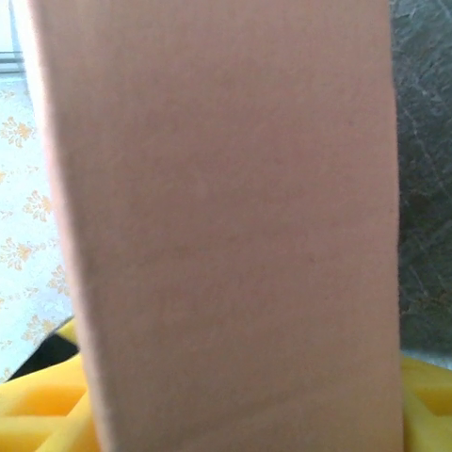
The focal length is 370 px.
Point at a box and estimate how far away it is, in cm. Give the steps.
Pixel: (227, 226)
Opposite edges: (60, 228), (398, 222)
Apparent size = sqrt((398 - 60)**2 + (228 - 222)**2) = 338 px
True size ~ 4.5 cm
Depth = focal length * true size / apparent size = 370 * 4.5 / 338 = 4.9 cm
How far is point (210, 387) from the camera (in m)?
0.049
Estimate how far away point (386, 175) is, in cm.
5.3
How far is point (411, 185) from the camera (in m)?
0.088
